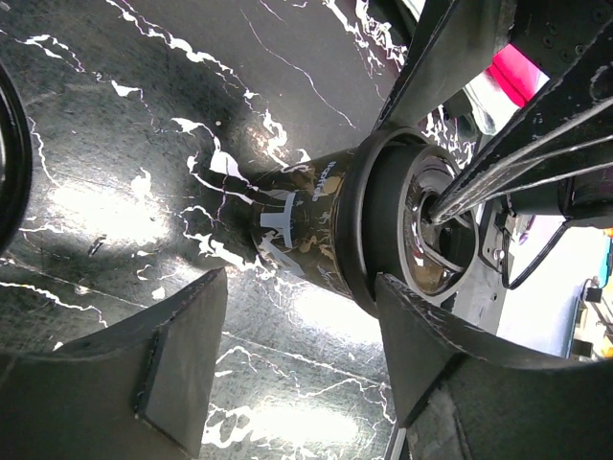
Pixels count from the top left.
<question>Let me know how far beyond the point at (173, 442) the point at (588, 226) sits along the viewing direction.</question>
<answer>28.9cm.</answer>
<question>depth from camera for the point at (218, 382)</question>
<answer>22.2cm.</answer>
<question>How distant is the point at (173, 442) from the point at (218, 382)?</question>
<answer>14.1cm.</answer>
